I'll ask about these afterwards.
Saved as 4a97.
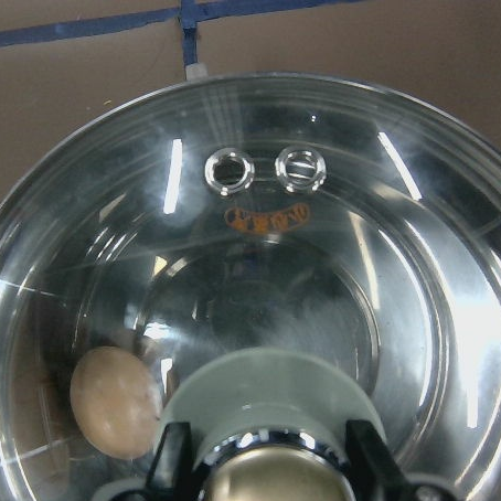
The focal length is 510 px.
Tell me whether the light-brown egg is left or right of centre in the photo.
left
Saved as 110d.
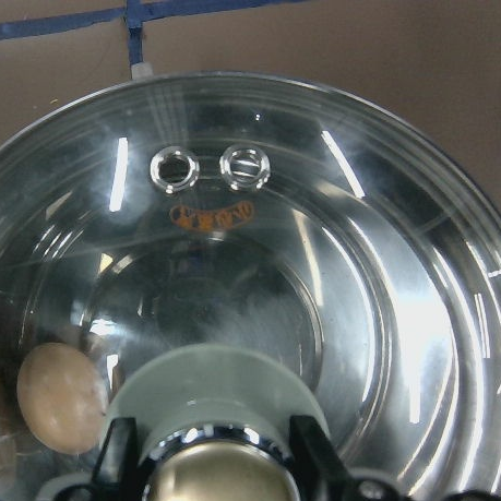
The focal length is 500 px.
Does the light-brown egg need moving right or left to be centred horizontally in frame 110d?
right
